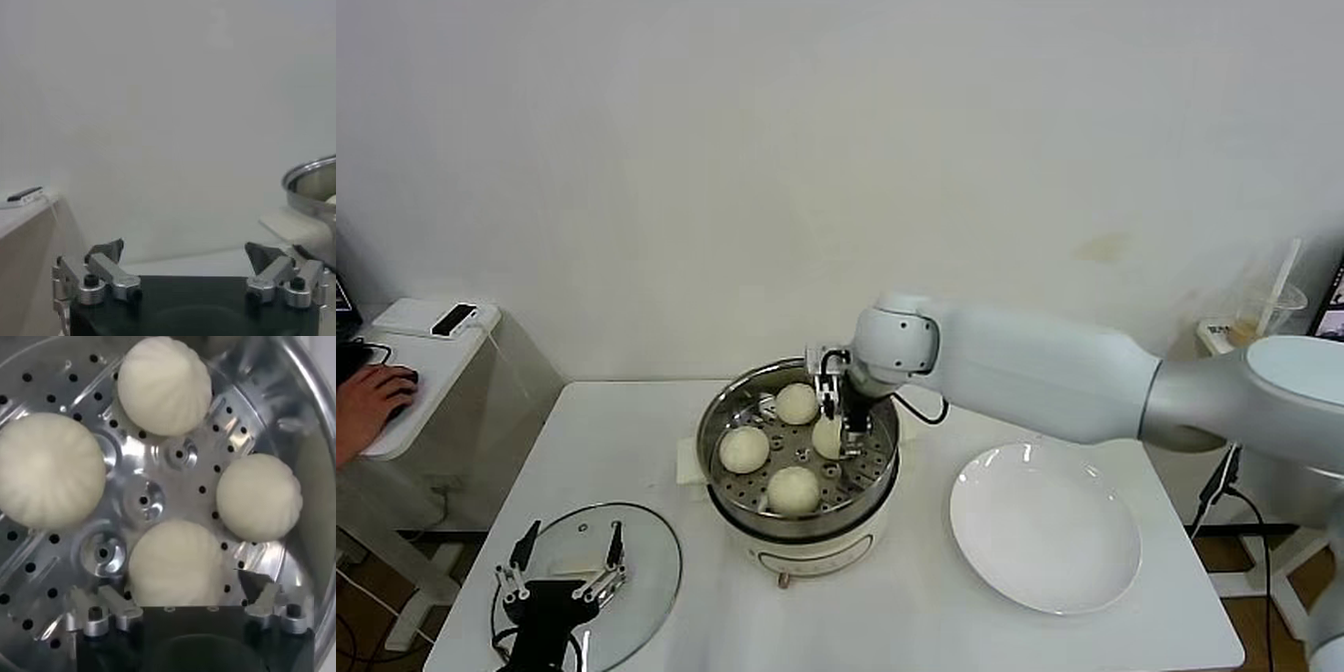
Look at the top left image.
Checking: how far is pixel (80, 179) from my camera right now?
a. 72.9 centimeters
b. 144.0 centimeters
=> a. 72.9 centimeters
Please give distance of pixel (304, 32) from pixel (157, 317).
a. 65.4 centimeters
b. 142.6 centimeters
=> a. 65.4 centimeters
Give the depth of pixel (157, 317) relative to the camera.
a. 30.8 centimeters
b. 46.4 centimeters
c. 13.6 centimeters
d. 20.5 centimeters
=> c. 13.6 centimeters
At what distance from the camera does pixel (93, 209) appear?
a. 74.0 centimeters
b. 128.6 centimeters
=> a. 74.0 centimeters
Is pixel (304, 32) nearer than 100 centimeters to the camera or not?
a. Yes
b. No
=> a. Yes
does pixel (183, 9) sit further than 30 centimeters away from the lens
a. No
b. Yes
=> b. Yes
